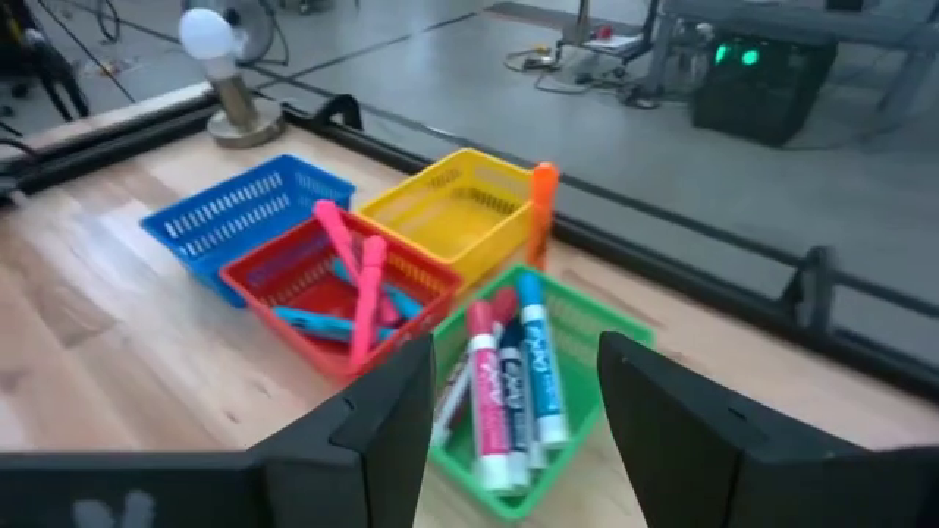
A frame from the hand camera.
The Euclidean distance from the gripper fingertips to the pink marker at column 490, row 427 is 170 mm.
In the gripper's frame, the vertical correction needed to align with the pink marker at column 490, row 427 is 121 mm down.
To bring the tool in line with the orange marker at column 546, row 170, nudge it right.
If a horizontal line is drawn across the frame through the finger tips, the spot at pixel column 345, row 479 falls below it.
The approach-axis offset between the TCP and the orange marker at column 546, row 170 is 242 mm.
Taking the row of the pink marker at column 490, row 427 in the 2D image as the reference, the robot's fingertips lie above it.
